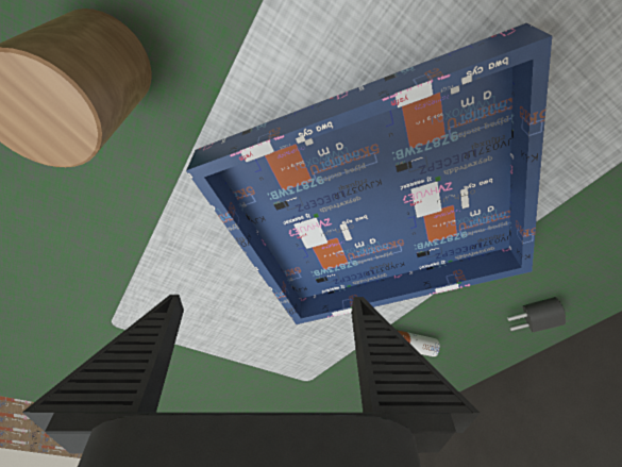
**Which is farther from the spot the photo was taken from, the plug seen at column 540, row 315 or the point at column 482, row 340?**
The point at column 482, row 340.

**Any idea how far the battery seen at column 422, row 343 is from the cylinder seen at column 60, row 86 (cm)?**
They're about 34.2 centimetres apart.

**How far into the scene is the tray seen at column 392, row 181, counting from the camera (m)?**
0.234 metres.

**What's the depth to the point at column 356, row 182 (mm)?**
Its depth is about 234 millimetres.

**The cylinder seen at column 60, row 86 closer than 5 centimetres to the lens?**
no

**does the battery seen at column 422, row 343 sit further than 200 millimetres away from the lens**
yes

